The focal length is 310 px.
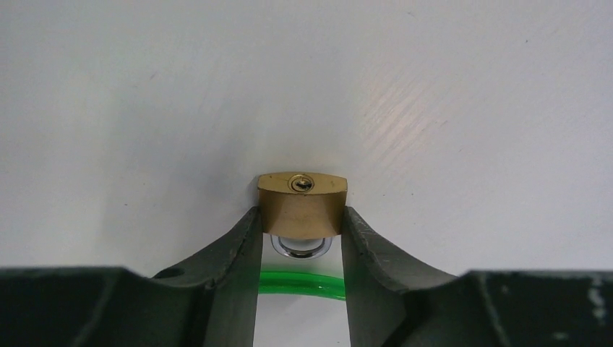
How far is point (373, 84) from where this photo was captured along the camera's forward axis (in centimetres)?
10.8

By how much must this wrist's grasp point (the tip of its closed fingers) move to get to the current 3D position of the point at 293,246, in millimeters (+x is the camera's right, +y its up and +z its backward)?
(-6, -21, -15)

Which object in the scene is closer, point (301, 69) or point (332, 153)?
point (301, 69)

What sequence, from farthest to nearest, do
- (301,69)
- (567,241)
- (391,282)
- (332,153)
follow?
(567,241)
(332,153)
(301,69)
(391,282)

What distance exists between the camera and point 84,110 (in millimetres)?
114

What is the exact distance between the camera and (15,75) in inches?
4.13

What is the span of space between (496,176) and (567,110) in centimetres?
3.6

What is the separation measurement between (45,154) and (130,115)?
0.149 feet

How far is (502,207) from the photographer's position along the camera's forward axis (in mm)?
150

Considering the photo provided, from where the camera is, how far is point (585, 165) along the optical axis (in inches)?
5.23

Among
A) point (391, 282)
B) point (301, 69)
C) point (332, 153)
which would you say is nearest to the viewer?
point (391, 282)

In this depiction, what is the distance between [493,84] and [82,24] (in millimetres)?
135

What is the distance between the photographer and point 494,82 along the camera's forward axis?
108mm

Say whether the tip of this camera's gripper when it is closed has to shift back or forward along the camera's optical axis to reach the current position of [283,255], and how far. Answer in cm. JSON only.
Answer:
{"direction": "forward", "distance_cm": 2.5}

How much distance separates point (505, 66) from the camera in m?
0.104

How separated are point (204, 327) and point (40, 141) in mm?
117

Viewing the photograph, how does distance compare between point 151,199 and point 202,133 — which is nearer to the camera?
point 202,133

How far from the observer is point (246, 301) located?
3.69 inches

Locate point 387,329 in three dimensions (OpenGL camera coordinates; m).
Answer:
(0.016, -0.032, -0.064)

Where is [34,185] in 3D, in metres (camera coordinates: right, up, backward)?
(-0.123, -0.005, -0.138)

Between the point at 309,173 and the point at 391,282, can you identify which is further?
the point at 309,173

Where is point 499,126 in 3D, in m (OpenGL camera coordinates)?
(0.074, 0.018, -0.120)

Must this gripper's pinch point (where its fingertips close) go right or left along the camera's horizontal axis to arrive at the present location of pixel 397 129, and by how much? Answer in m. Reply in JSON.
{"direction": "right", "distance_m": 0.037}

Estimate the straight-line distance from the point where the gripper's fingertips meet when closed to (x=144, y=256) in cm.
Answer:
9.9

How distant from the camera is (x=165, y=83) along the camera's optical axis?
0.107 meters

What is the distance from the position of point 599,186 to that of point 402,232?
9.0cm

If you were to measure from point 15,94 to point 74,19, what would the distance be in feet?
0.134
